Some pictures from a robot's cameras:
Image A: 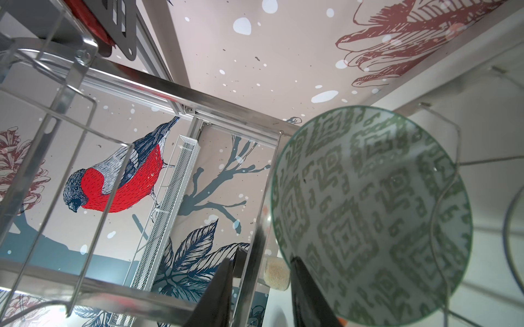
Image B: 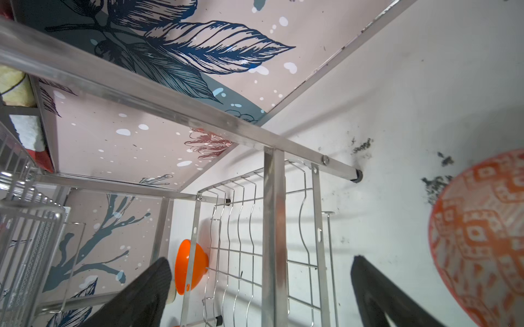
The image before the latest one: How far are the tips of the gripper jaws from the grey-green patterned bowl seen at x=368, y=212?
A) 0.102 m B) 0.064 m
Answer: A) 0.102 m
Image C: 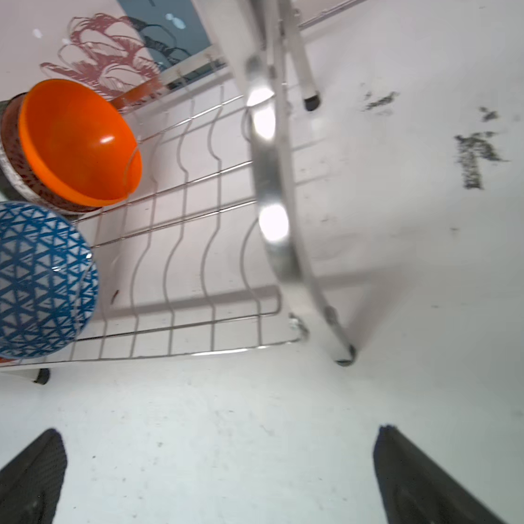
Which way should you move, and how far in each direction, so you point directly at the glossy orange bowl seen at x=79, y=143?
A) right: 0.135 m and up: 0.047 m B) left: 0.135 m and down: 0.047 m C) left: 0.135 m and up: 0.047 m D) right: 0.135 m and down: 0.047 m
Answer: C) left: 0.135 m and up: 0.047 m
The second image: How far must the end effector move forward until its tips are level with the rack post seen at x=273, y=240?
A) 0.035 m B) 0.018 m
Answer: A) 0.035 m
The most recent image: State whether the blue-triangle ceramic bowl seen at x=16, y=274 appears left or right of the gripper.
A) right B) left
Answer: B) left
